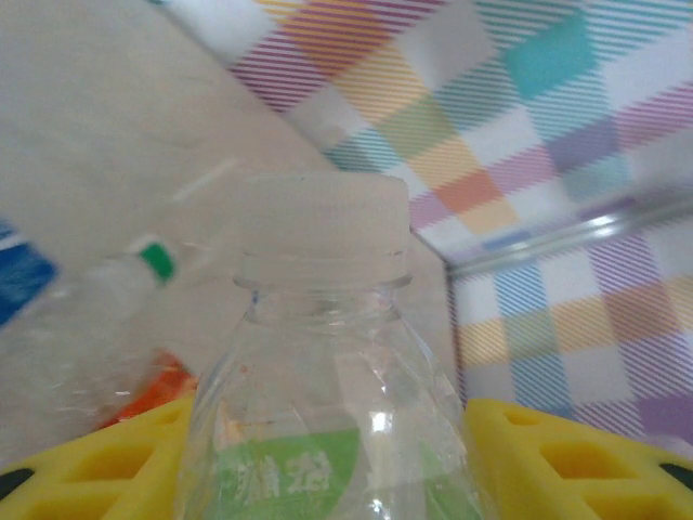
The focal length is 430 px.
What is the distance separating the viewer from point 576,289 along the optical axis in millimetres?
753

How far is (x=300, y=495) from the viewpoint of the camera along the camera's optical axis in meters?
0.06

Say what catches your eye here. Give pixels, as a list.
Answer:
- green-label bottle [324,368]

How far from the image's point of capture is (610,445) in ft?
0.23

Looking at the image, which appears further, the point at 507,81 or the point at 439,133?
the point at 439,133

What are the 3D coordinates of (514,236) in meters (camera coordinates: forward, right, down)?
(0.811, 0.334, -0.047)

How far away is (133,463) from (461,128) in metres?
0.58

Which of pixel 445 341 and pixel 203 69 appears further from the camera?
pixel 445 341

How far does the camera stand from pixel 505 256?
835mm

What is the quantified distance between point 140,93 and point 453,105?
1.202ft

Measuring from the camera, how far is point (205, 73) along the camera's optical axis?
1.484ft

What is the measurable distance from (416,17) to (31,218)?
39.8 cm

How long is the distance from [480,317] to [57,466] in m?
0.85

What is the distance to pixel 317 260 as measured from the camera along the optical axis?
0.08m

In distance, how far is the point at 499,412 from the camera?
3.20 inches

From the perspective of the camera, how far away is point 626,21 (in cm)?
44.4

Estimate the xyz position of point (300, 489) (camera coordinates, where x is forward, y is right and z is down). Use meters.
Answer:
(0.064, -0.006, 0.034)

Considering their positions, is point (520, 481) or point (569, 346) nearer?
point (520, 481)
